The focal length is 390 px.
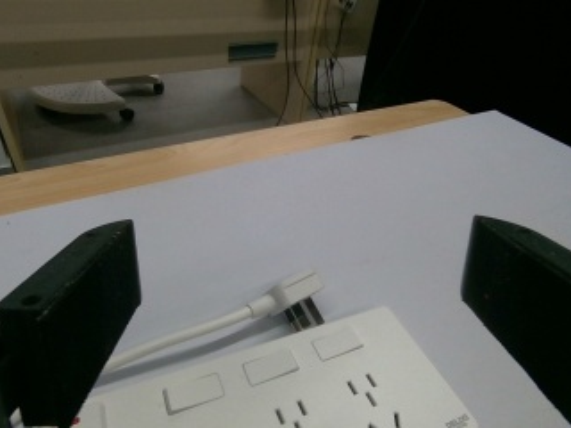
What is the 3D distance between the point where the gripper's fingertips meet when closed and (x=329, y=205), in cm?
27.4

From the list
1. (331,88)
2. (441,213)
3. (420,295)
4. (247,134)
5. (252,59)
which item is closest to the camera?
(420,295)

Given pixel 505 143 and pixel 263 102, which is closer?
pixel 505 143

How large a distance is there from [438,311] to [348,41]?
1.63 metres

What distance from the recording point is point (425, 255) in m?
0.35

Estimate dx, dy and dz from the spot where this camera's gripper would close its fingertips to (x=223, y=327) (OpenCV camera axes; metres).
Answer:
(-0.041, 0.064, 0.128)

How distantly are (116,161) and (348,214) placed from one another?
266 mm

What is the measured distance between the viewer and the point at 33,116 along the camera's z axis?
161.2cm

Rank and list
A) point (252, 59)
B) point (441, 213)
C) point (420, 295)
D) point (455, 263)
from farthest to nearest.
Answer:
point (252, 59) > point (441, 213) > point (455, 263) > point (420, 295)

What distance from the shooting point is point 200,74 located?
7.216 feet

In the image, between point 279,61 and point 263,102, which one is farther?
point 263,102

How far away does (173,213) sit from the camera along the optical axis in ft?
1.13

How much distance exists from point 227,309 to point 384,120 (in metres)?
0.44

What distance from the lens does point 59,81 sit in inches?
47.50

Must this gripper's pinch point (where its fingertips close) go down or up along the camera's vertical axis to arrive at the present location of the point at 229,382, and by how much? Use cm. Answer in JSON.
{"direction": "down", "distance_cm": 8.4}

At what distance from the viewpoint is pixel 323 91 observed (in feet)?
6.02

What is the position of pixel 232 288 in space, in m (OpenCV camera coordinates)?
(-0.040, 0.056, 0.289)

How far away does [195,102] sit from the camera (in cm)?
190.0

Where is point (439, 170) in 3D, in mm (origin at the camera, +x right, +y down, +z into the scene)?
(180, -51, 466)

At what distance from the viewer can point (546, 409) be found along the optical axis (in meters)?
0.25

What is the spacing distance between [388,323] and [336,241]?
0.341 ft

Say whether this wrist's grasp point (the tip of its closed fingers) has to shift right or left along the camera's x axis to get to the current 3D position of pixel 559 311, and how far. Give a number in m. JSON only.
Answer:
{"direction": "right", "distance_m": 0.048}

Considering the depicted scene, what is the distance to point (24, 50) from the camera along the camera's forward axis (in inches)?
43.59

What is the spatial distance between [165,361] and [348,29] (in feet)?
5.61

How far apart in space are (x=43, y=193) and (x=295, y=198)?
0.25 metres

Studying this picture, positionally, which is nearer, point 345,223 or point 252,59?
point 345,223

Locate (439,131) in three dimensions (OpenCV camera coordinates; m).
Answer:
(0.213, -0.115, 0.551)
